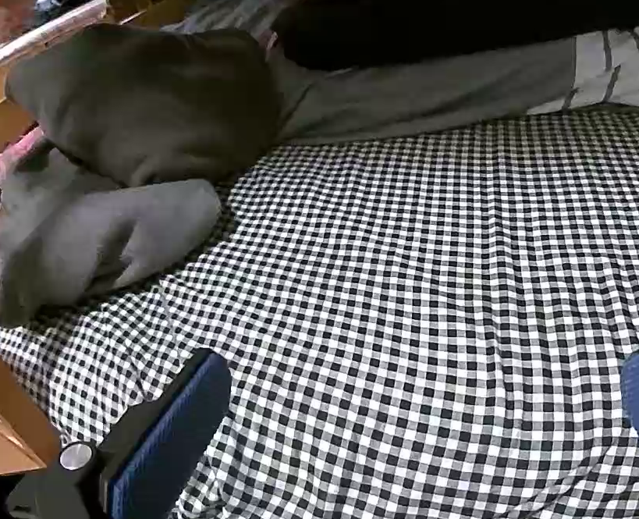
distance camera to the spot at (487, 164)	599 mm
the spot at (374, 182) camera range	631 mm
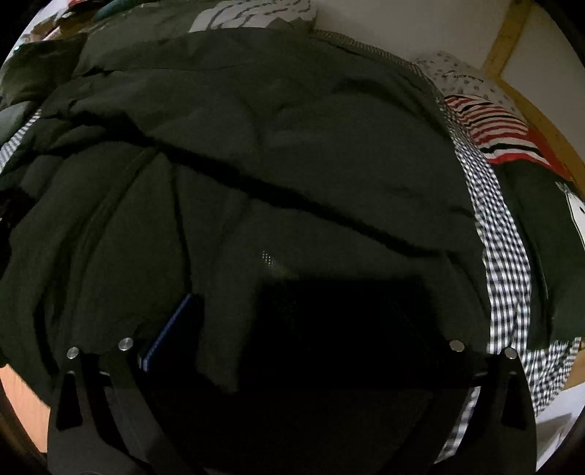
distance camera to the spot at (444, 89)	496 mm
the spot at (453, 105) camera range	453 mm
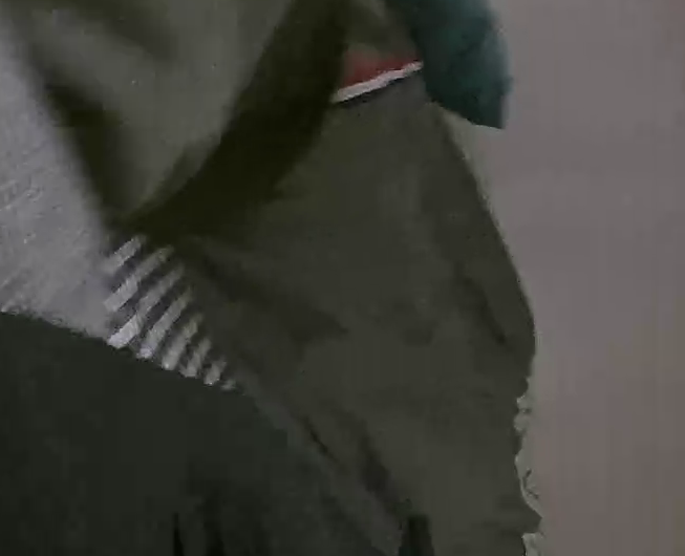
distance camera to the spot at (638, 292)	1159 mm
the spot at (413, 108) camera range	483 mm
